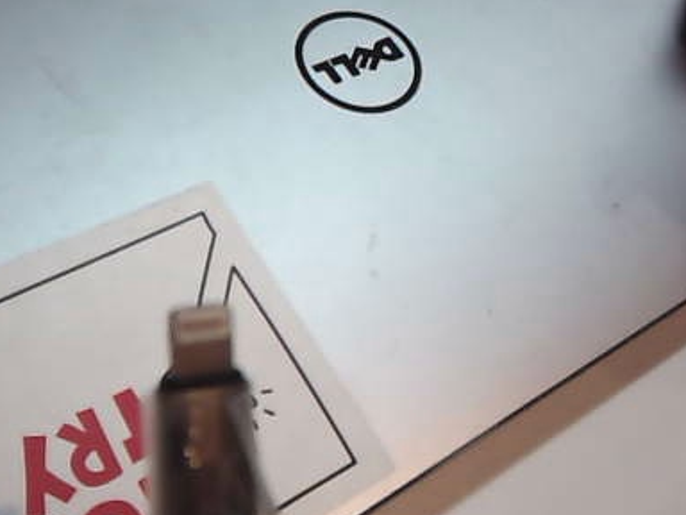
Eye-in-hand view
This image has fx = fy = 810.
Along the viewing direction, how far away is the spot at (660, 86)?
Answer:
Roughly 278 mm.
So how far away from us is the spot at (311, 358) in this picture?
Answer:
Roughly 203 mm.
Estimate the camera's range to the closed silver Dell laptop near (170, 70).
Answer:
Roughly 237 mm.
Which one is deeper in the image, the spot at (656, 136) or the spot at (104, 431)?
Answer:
The spot at (656, 136).
